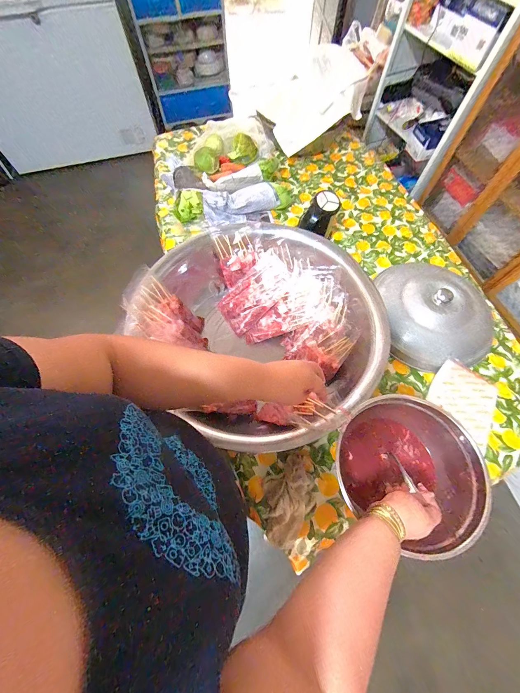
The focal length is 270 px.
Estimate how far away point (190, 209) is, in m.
0.905
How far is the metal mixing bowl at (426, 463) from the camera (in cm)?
54.9
